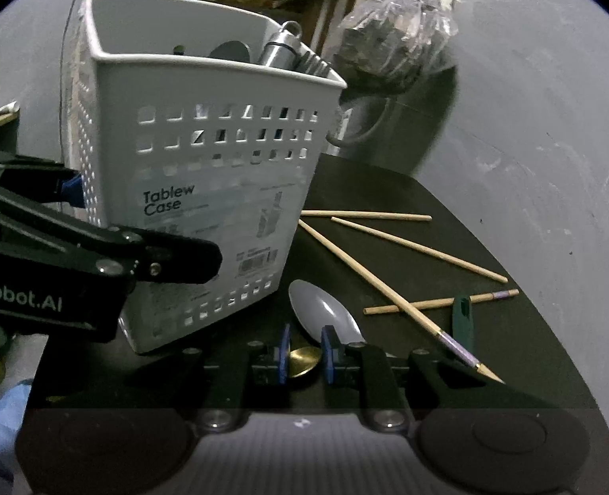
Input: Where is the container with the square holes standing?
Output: It is standing on the dark table.
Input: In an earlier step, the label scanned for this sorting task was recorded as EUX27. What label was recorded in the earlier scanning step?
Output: EUX27
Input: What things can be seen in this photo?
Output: There is a white basket holding metal utensils, a grey spoon, several wooden sticks like chopsticks, a gold-coloured rounded piece, a dark green handle, a clear plastic bag, a dark table and black robot parts.
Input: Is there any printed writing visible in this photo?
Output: Yes, there is printed writing visible.
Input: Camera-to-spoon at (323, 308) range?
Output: Approximately 181 millimeters
